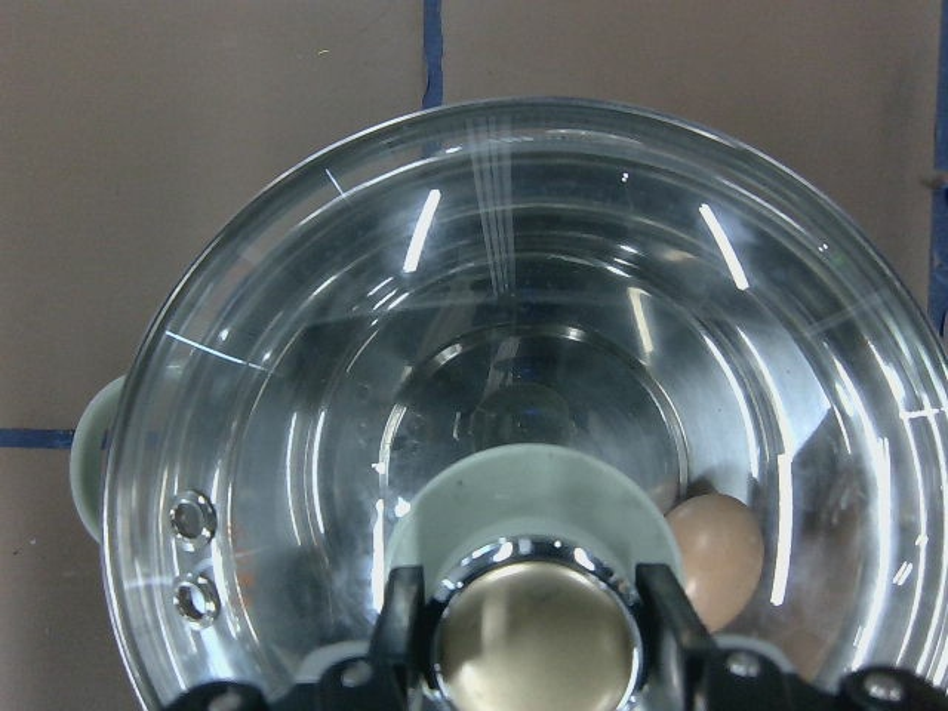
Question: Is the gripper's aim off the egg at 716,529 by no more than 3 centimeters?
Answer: no

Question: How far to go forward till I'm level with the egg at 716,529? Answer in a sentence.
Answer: For the fingertips to be even with the egg at 716,529, the arm must advance 9.7 centimeters.

